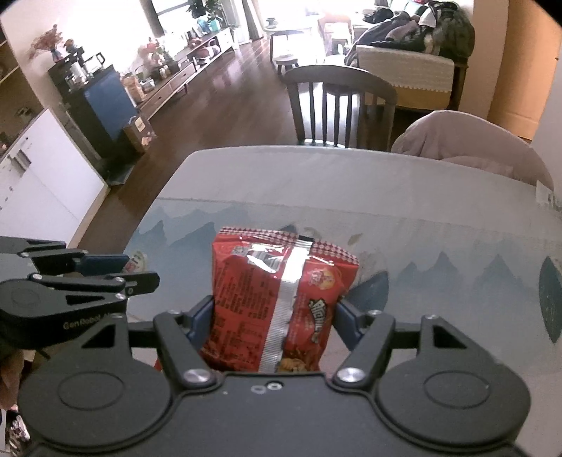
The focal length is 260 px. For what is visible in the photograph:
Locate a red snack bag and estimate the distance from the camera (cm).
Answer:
[281, 292], 11.3 cm

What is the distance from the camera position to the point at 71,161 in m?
1.53

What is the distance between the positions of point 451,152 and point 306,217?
1.492 feet

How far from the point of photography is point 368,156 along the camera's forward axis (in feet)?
1.60

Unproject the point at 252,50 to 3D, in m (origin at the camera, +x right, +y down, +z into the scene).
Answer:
(-0.382, -3.084, 3.432)

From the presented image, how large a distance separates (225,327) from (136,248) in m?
0.44

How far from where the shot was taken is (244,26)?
10.816ft

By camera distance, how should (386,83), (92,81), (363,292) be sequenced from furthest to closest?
(92,81), (386,83), (363,292)

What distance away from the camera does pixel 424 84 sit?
130.7 cm

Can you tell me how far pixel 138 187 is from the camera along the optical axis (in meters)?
1.87

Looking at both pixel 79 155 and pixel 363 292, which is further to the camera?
pixel 79 155

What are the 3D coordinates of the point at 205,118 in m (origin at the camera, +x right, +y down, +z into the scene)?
(-0.679, -1.170, 2.276)

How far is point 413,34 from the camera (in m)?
1.19

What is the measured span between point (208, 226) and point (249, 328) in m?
0.37

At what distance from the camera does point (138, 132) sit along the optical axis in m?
2.01

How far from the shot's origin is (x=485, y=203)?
1.232ft

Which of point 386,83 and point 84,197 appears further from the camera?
point 84,197

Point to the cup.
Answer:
(137, 262)

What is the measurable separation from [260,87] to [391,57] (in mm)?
1602
